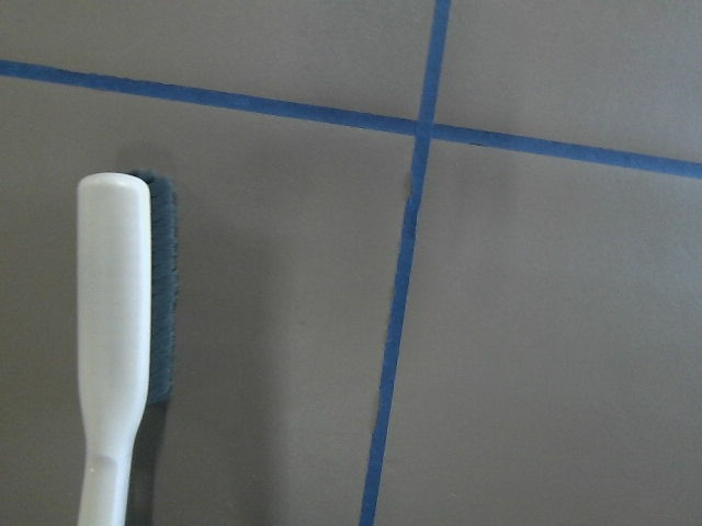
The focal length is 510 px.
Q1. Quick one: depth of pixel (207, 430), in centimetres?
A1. Close to 34.6 centimetres.

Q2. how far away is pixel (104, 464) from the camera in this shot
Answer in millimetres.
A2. 286 millimetres.

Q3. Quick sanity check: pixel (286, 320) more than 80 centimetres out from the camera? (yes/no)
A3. No

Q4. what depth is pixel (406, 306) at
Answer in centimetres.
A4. 34.3 centimetres.

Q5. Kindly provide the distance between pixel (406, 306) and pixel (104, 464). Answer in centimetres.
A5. Roughly 20.3 centimetres in a straight line.

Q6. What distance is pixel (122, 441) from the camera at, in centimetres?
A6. Its depth is about 29.2 centimetres.

